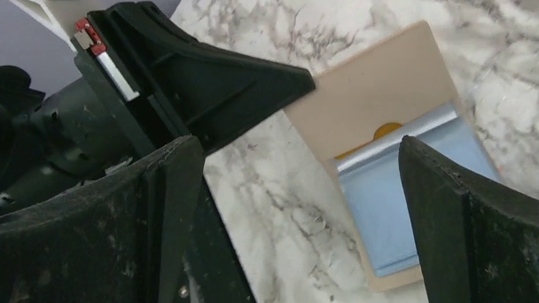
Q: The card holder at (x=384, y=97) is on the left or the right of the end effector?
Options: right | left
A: right
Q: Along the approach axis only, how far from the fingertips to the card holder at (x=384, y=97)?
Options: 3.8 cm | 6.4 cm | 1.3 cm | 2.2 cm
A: 6.4 cm
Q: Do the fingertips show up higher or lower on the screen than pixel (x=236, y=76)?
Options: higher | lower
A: lower
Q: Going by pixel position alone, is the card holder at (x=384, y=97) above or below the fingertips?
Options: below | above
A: above
